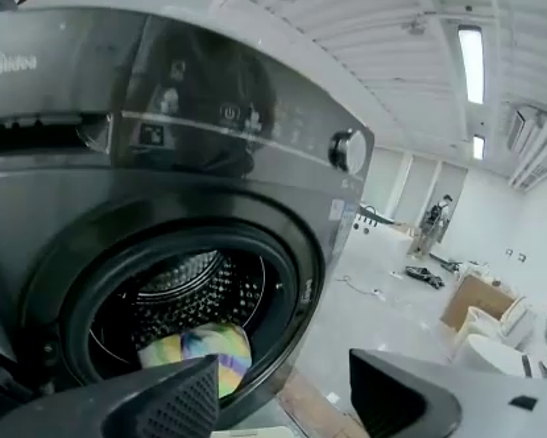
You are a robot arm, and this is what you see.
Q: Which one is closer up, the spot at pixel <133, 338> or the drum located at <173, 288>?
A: The spot at pixel <133, 338> is closer.
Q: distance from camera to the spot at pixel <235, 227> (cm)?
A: Roughly 22.8 centimetres.
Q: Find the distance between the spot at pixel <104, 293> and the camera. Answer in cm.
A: Approximately 15.6 centimetres.
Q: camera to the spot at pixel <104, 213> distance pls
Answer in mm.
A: Roughly 138 millimetres.
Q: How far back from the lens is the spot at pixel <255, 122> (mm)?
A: The depth is 192 millimetres.
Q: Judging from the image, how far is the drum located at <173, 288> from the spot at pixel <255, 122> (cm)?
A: Looks like 65.7 centimetres.
